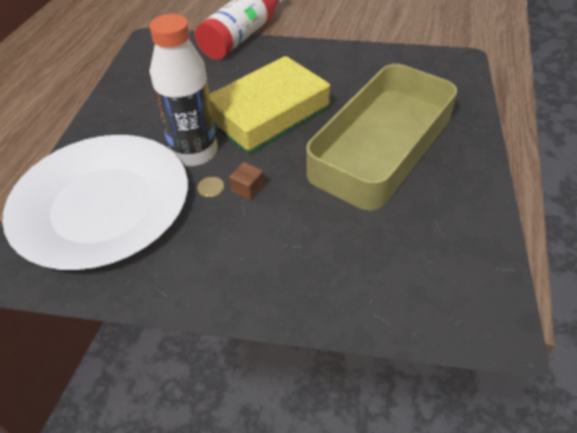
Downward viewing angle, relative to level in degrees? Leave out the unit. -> 50
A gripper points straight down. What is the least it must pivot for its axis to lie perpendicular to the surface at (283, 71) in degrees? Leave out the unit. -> 0
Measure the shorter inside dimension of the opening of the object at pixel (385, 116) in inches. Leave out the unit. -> 3
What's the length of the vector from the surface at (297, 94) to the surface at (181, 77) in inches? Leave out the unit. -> 5
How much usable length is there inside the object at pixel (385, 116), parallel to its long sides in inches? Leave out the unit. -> 7
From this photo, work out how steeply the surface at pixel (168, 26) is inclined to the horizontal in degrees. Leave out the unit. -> 1
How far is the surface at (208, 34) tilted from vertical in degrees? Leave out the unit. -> 1
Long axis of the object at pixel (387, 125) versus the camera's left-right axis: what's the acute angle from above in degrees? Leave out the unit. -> 54
